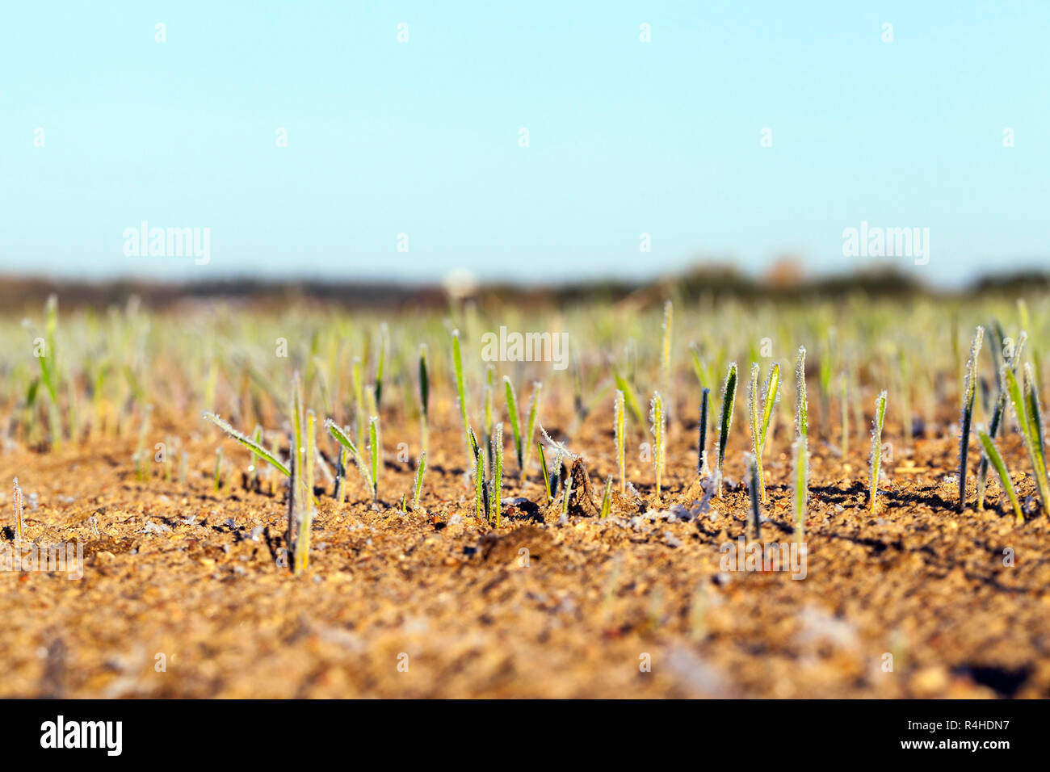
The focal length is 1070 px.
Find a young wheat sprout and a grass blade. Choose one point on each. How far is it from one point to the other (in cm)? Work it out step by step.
Young wheat sprout: at (968, 411), depth: about 51.8 cm
Grass blade: at (1001, 474), depth: about 48.2 cm
Difference across the image: about 2.7 cm
Depth difference = 51.8 - 48.2 = 3.6 cm
Total distance = sqrt(difference across the image^2 + depth difference^2) = sqrt(2.7^2 + 3.6^2) = 4.5 cm
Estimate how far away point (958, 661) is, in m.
0.39
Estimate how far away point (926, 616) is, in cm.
41.6
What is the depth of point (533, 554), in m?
0.49
